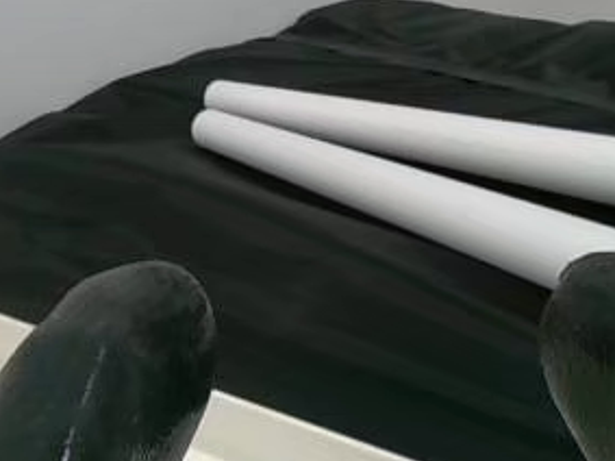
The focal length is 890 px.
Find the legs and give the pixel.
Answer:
[468,185]

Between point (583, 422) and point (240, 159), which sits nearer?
point (583, 422)

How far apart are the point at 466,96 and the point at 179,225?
0.195 m

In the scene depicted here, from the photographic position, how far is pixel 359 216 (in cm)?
42.8

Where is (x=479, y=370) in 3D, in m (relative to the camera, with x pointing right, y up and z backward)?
(0.061, -0.049, -0.316)

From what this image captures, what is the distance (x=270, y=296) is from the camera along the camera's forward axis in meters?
0.370

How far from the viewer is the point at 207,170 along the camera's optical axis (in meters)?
0.469

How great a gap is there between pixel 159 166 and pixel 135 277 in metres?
0.390

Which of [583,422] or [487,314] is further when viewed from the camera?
[487,314]

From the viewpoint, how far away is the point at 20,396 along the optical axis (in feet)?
0.228

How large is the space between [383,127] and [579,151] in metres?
0.101

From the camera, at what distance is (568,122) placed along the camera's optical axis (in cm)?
47.4

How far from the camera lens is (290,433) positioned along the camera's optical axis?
0.272 metres

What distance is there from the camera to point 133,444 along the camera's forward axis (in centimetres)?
7.1

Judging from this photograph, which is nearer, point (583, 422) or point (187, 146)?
point (583, 422)

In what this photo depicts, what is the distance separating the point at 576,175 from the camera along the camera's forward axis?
0.401 metres

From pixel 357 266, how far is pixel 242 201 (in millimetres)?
82

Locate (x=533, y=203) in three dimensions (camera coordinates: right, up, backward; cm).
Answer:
(10.8, 1.3, -42.5)
